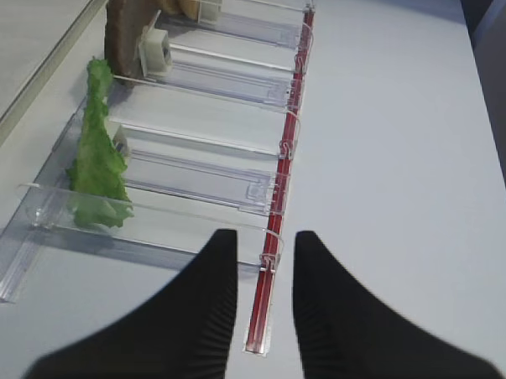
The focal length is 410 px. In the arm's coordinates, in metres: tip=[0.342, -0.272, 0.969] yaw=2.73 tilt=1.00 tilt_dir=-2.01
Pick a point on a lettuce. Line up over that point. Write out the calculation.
Lettuce: at (97, 168)
Going straight down, the gripper lands at: (258, 363)
Gap right in the image ~ -0.105 m
Gap up in the image ~ 0.100 m
Image right, in the arm's axes = (cos(yaw), sin(yaw)) = (cos(2.73), sin(2.73)) = (-0.916, 0.400)
Image up, in the arm's axes = (-sin(yaw), cos(yaw)) = (-0.400, -0.916)
Move = gap right * image right + gap up * image up = -0.105 * (-0.916, 0.400) + 0.100 * (-0.400, -0.916) = (0.056, -0.134) m
Target = tip + move = (0.342, -0.272) + (0.056, -0.134) = (0.398, -0.406) m
Length of the move = sqrt(0.056**2 + (-0.134)**2) = 0.145 m
Lined up before moving (within 0.02 m)? 0.145 >= 0.02, so no
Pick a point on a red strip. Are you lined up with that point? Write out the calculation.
Red strip: at (265, 280)
Going straight down, the gripper lands at: (258, 363)
Gap right in the image ~ 0.004 m
Gap up in the image ~ 0.054 m
Image right, in the arm's axes = (cos(yaw), sin(yaw)) = (cos(2.73), sin(2.73)) = (-0.916, 0.400)
Image up, in the arm's axes = (-sin(yaw), cos(yaw)) = (-0.400, -0.916)
Move = gap right * image right + gap up * image up = 0.004 * (-0.916, 0.400) + 0.054 * (-0.400, -0.916) = (-0.025, -0.048) m
Target = tip + move = (0.342, -0.272) + (-0.025, -0.048) = (0.317, -0.320) m
Length of the move = sqrt((-0.025)**2 + (-0.048)**2) = 0.054 m
Lined up (within 0.02 m)? 0.054 >= 0.02, so no
